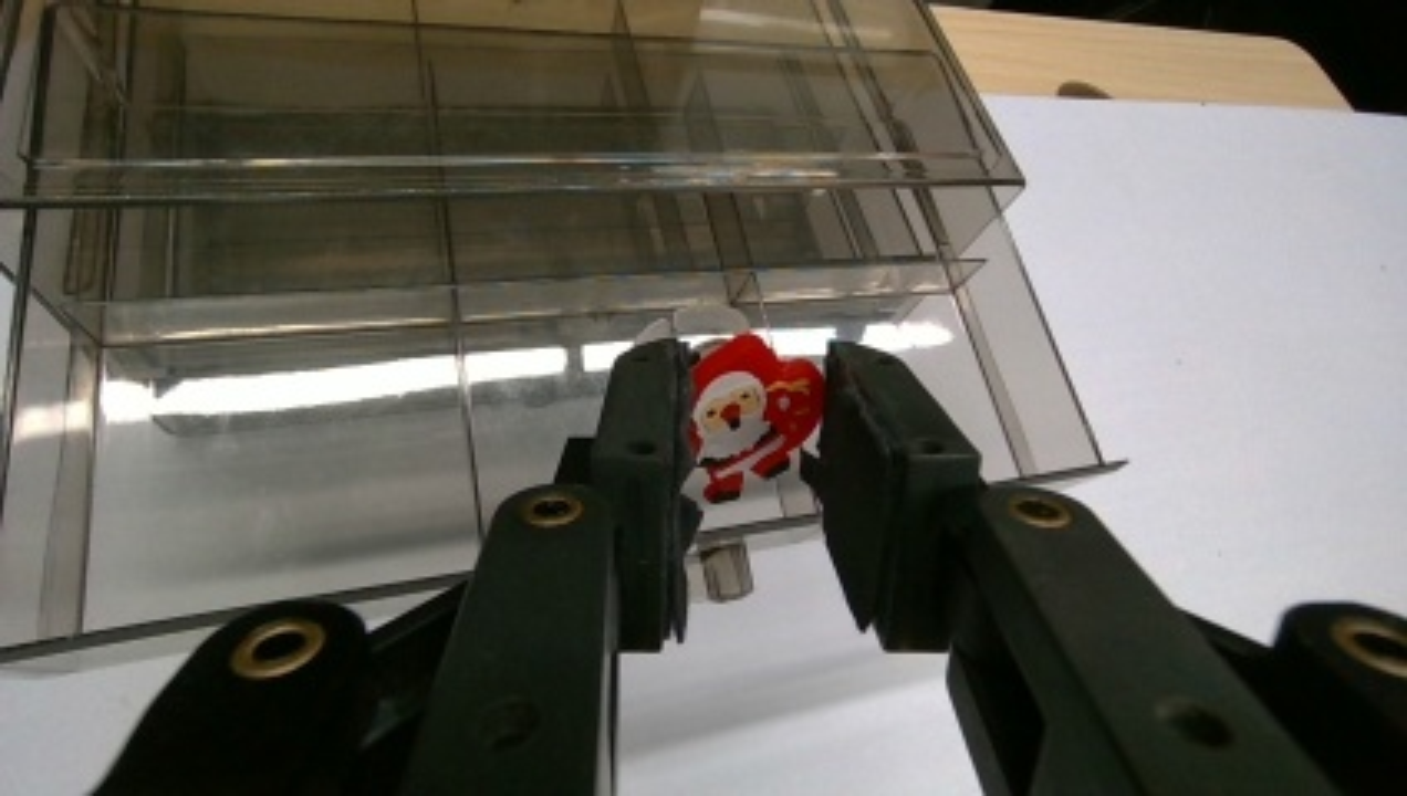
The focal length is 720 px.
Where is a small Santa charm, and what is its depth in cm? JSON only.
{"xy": [758, 393], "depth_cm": 11.5}
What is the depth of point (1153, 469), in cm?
30.0
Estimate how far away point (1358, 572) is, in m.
0.305
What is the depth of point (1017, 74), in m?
0.421
